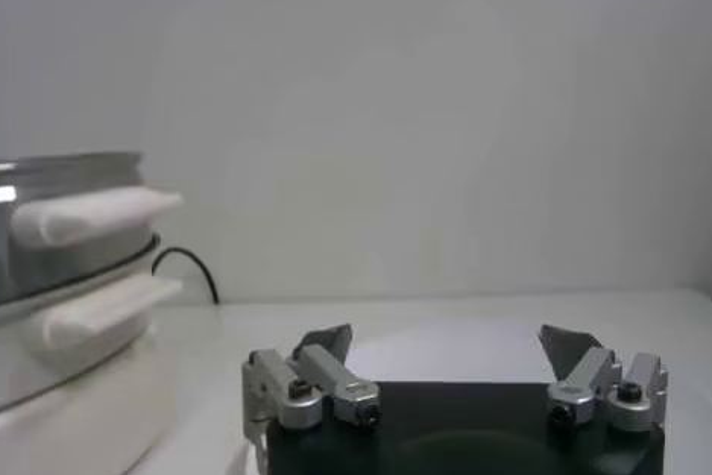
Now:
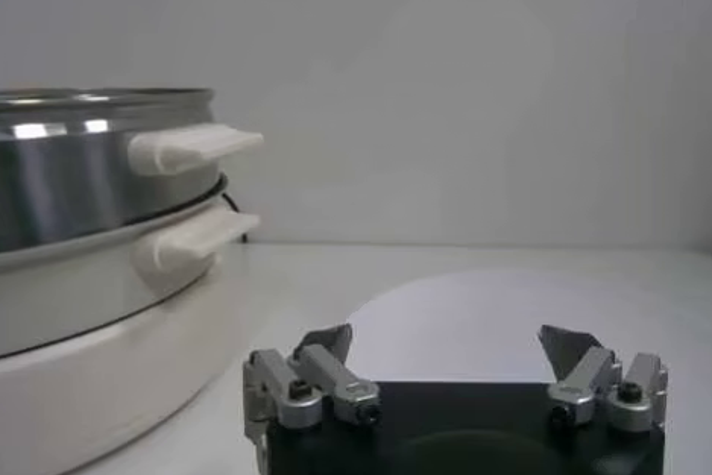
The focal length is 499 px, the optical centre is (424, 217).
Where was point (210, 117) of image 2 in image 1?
[138, 180]
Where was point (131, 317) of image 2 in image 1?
[21, 404]
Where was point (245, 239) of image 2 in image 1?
[216, 299]
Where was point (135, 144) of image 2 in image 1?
[21, 216]
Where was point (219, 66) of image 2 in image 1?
[182, 126]
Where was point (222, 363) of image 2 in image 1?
[153, 442]
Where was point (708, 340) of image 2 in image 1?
[685, 394]
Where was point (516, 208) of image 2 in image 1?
[492, 253]
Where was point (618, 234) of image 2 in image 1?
[602, 275]
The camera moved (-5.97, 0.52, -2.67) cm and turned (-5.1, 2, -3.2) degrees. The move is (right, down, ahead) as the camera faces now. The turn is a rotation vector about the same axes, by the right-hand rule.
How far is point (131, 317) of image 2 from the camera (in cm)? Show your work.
Same point in image 1: (21, 404)
Lens distortion: small
Corrected for the turn = (21, 404) rotated by (5.1, -2, 3.2) degrees = (-6, 337)
Disparity in x = -6 − 131 = -137 px
Pixels from centre = -6 − 424 = -430 px
Depth = (focal length × move right − pixels from centre × move ahead) / disparity = (499 × (-5.97) − (-430) × (-2.67)) / (-137) = (-2979.03 − 1148.1) / (-137) = -4127.13 / (-137) = 30.1 cm
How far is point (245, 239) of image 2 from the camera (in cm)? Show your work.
Same point in image 1: (216, 299)
Lens distortion: small
Corrected for the turn = (216, 299) rotated by (5.1, -2, 3.2) degrees = (194, 243)
Disparity in x = 194 − 245 = -51 px
Pixels from centre = 194 − 424 = -230 px
Depth = (focal length × move right − pixels from centre × move ahead) / disparity = (499 × (-5.97) − (-230) × (-2.67)) / (-51) = (-2979.03 − 614.1) / (-51) = -3593.13 / (-51) = 70.5 cm
